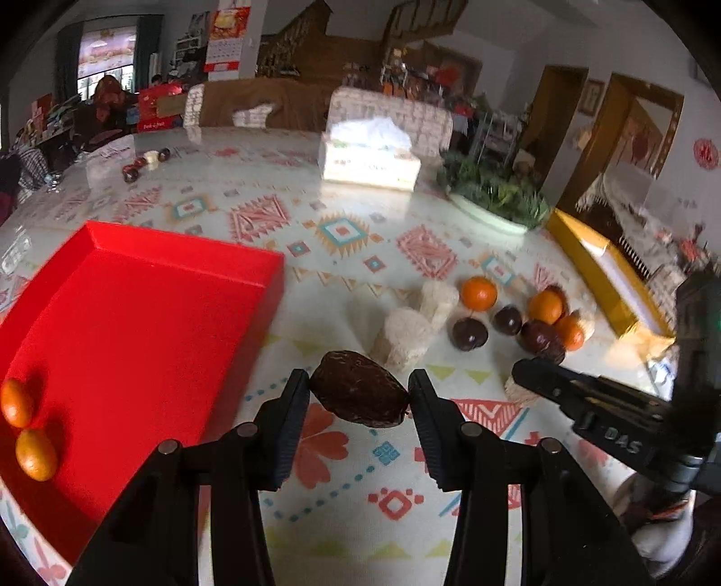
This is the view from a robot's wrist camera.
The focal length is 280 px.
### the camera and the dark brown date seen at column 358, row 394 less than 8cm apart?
No.

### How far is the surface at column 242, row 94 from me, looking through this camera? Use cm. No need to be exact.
About 63cm.

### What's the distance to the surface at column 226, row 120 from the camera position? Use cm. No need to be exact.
I'd say 67cm.

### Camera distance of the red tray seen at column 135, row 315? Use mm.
Its depth is about 155mm.

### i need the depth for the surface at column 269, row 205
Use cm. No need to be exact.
Around 29cm.

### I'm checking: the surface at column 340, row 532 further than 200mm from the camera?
No.

